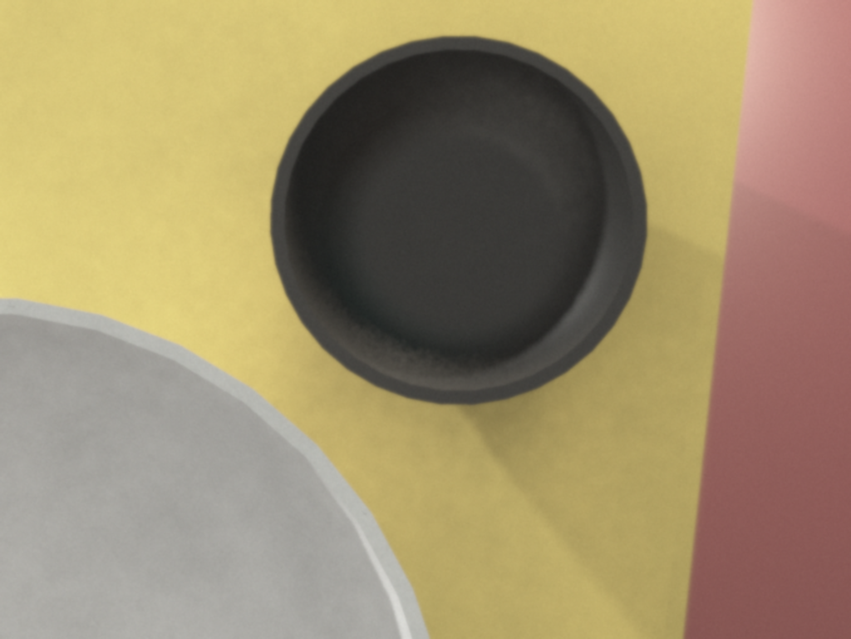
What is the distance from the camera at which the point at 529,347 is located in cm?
48.4

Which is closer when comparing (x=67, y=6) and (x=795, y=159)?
(x=67, y=6)

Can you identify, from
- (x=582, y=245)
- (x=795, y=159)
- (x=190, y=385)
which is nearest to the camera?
(x=190, y=385)

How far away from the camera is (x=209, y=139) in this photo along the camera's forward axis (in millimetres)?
503

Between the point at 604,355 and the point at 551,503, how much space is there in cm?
3.4

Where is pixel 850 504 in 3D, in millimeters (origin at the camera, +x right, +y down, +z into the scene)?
(170, 74, 934)

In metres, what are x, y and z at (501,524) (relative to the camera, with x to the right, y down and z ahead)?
(0.016, 0.043, 0.489)

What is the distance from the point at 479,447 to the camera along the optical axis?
0.49 meters

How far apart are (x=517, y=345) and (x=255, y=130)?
0.07 metres

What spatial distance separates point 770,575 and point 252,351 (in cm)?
47.8

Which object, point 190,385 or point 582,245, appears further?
point 582,245

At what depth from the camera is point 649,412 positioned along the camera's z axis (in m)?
0.49

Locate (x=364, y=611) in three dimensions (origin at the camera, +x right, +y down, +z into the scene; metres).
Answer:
(-0.012, 0.056, 0.443)

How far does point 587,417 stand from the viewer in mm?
492

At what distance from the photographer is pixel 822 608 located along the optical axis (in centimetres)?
92.7

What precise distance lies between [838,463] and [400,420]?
1.568ft

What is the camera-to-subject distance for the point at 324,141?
1.594ft

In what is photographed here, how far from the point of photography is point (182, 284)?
0.50 meters

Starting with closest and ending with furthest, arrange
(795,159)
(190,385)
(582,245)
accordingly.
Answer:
(190,385) < (582,245) < (795,159)

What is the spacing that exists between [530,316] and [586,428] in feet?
0.09

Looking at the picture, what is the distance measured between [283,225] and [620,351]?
0.08 metres

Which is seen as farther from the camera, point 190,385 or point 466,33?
point 466,33

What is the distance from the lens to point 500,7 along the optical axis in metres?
0.51
